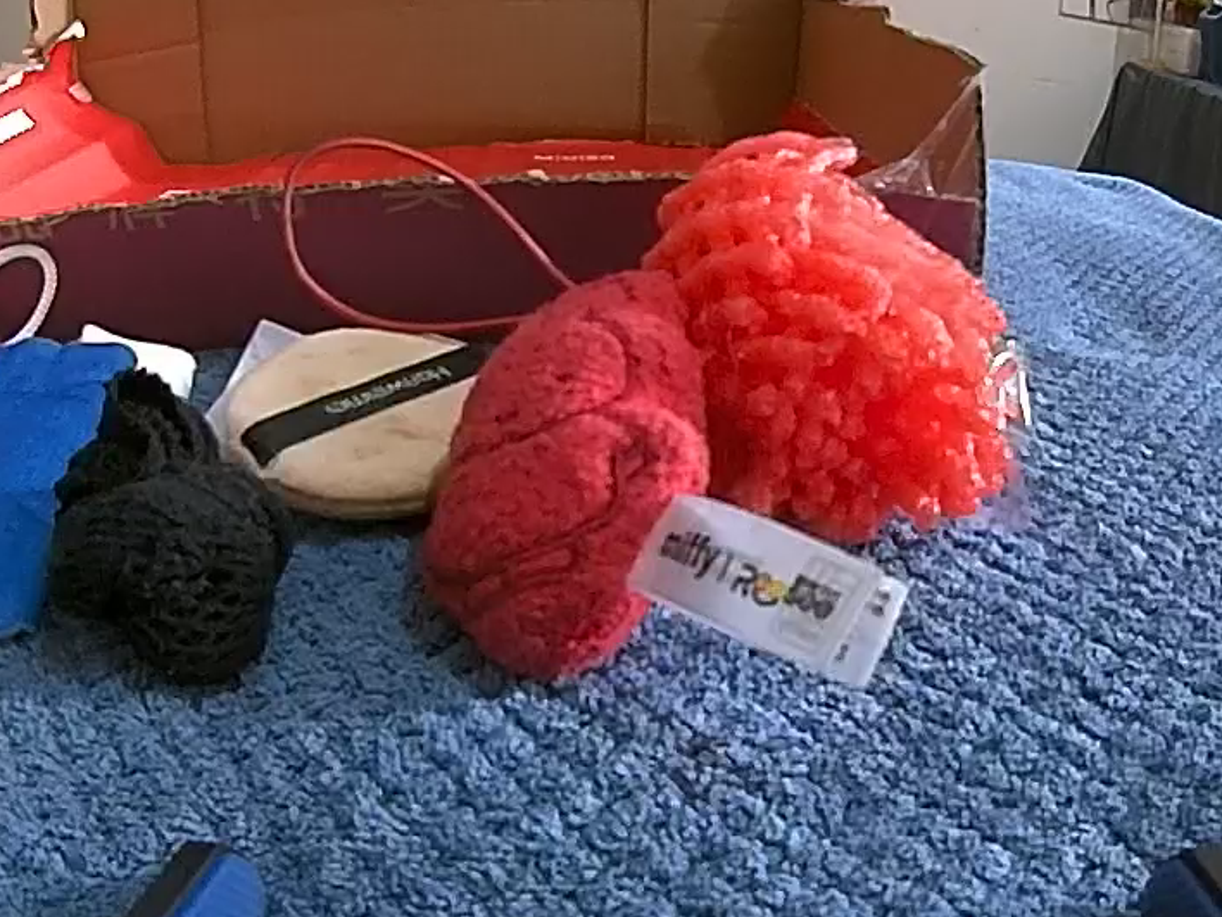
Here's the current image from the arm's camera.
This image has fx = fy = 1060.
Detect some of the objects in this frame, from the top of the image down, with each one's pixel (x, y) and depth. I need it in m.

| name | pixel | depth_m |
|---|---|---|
| red mesh bath sponge | [846, 358] | 0.148 |
| red mesh bath sponge | [577, 436] | 0.135 |
| black scrunchie | [180, 548] | 0.126 |

